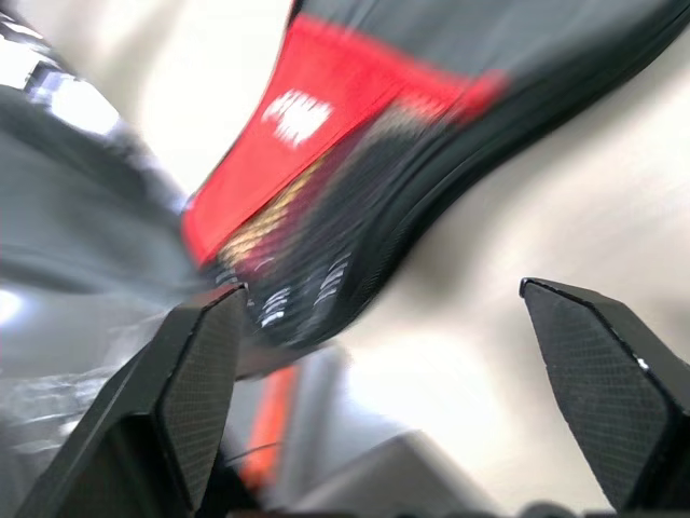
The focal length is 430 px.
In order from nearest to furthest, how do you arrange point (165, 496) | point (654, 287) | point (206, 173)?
point (165, 496), point (654, 287), point (206, 173)

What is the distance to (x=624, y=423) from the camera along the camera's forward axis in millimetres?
68

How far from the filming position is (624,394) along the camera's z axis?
0.068 m

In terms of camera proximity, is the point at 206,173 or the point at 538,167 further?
the point at 206,173

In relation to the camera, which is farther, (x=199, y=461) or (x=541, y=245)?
(x=541, y=245)

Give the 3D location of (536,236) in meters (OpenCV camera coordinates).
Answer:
(0.069, -0.008, 0.147)

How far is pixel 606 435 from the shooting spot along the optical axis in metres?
0.073

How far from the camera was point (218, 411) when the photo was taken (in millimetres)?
82

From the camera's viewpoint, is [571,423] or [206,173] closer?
[571,423]

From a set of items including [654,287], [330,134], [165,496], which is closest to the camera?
[165,496]

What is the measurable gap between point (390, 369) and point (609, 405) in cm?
10.7

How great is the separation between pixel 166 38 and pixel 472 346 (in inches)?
12.10

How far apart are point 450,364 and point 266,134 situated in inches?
5.31

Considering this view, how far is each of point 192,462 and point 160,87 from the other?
0.303 metres

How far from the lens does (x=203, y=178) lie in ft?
0.883

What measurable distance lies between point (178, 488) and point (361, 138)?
0.138 meters

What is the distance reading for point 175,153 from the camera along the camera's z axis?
293 millimetres

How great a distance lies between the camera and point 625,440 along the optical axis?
0.068 meters

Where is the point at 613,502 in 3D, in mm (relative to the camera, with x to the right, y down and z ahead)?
(46, 41, 70)

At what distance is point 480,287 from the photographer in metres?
0.157

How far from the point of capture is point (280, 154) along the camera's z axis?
19.7cm

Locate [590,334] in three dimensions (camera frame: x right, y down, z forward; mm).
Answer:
(46, 14, 77)

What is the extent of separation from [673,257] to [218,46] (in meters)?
0.276
